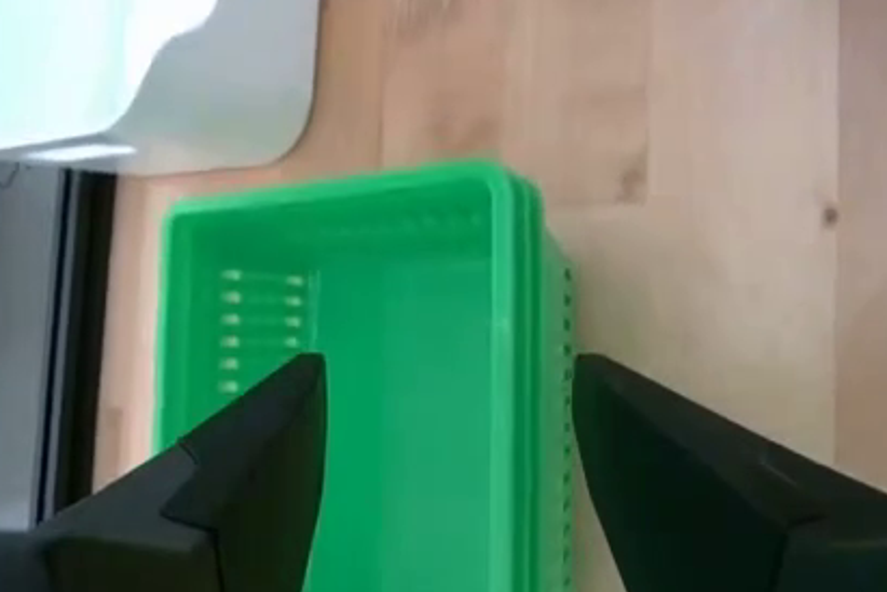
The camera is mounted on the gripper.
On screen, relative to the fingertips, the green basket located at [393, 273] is higher.
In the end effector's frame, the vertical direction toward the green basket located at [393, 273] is down.
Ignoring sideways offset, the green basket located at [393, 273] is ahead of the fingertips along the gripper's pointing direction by 5.1 inches.
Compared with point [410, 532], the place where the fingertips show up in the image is higher.
